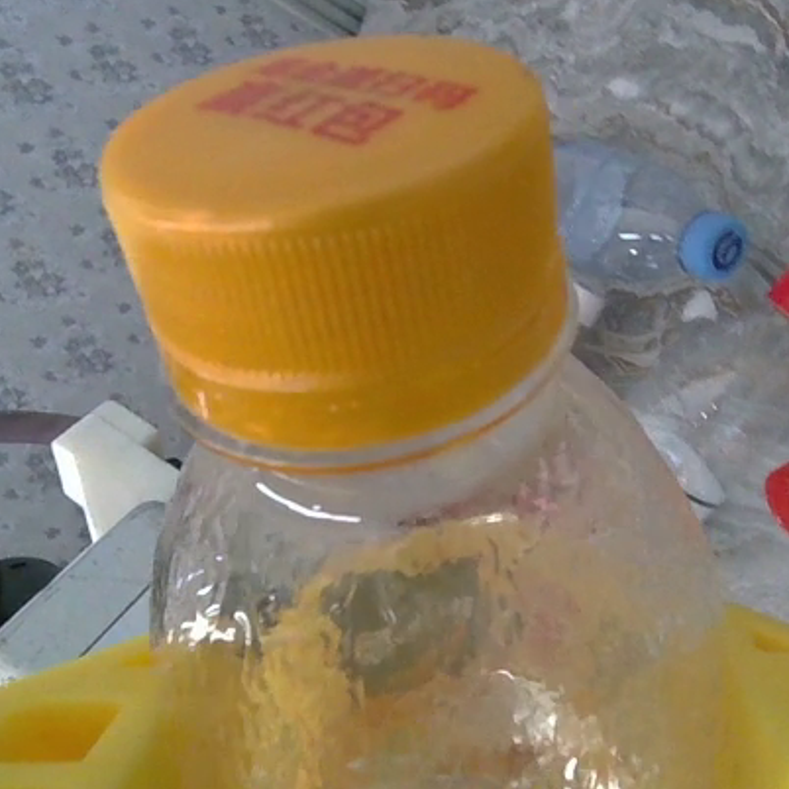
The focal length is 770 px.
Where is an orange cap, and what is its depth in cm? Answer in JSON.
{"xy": [332, 212], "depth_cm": 5.3}
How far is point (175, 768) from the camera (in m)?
0.067
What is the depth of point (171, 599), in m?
0.073
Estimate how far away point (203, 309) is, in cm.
5.7
